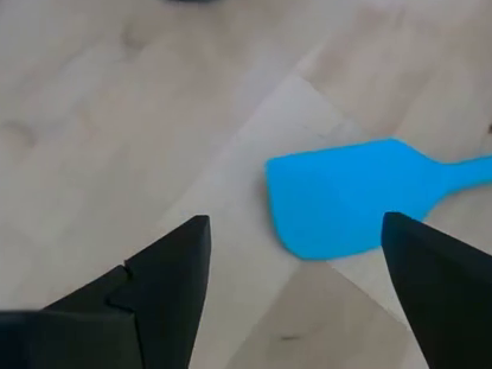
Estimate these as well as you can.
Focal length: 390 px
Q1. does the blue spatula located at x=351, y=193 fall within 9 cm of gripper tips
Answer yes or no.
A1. yes

